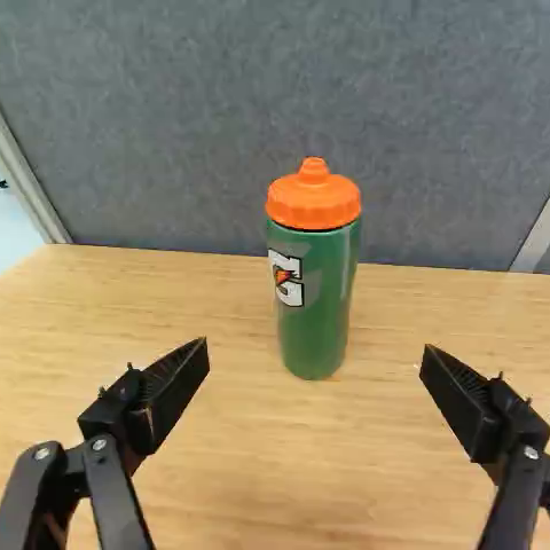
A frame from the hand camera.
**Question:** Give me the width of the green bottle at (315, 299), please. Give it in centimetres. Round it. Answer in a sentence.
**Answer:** Width-wise, the green bottle at (315, 299) comes in at 7 centimetres.

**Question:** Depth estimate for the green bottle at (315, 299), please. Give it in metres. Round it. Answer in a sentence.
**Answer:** Along the camera's viewing axis, the green bottle at (315, 299) is 0.22 metres out.

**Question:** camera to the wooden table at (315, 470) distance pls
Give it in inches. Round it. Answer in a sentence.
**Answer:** In camera coordinates, the wooden table at (315, 470) has a depth of 9 inches.

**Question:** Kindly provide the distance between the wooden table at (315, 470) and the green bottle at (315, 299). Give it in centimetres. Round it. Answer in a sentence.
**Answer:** Going straight from the wooden table at (315, 470) to the green bottle at (315, 299) covers 15 centimetres.

